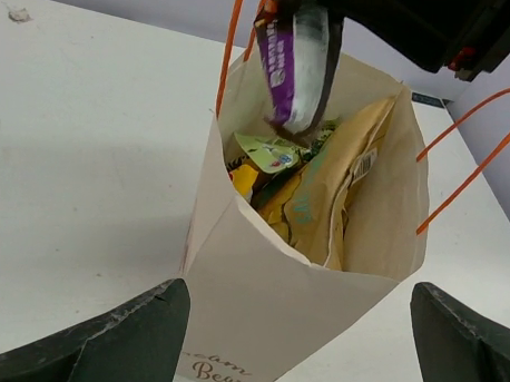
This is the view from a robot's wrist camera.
(1) How far should you strafe to line up with the paper bag near (x=268, y=309)? A rough figure will do.
Solution: Left: 1 in.
(2) How far forward must the end effector still travel before its fingertips draw level with the paper bag near (x=268, y=309)? A rough figure will do.
Solution: Roughly 3 in.
